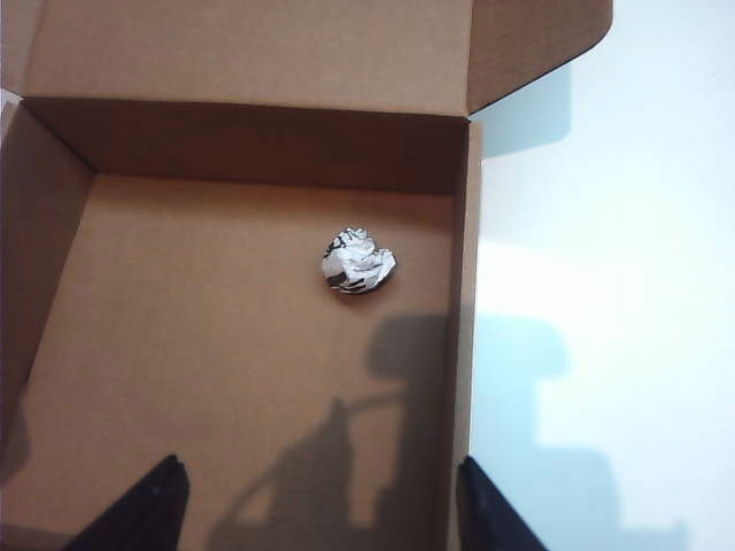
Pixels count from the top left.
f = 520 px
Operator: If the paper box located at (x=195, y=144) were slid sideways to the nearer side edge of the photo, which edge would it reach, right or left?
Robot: left
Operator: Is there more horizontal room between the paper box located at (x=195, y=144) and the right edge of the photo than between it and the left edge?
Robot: yes
